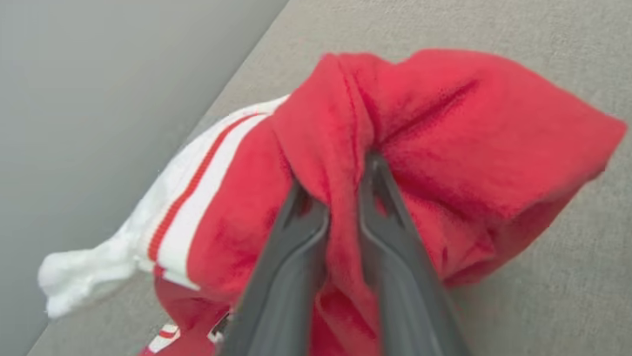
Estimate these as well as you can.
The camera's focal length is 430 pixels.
direct distance the surface at 225,51–the surface at 236,86 (meters) = 0.201
distance from camera to the surface at 236,86 (meters) = 0.419
lens-to-surface at 94,211 distance (meters) = 0.538
viewer distance to the surface at 584,223 (meters) = 0.254
closer to camera (the surface at 225,51 vs the surface at 539,47) = surface at 539,47
distance camera to the surface at 100,165 (meters) = 0.521
direct distance the surface at 539,47–the surface at 100,165 (meters) = 0.491
